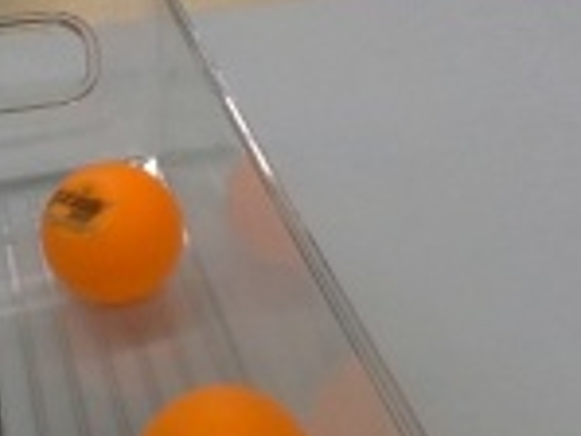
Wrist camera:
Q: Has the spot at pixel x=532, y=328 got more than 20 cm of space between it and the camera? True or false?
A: True
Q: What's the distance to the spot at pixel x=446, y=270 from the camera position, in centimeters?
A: 27.6 cm
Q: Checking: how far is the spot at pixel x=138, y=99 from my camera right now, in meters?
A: 0.300 m
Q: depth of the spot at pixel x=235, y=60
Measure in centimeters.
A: 36.8 cm
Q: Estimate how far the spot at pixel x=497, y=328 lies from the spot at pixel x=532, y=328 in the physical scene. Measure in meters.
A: 0.011 m
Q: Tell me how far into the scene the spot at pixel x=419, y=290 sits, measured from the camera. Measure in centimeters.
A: 26.9 cm
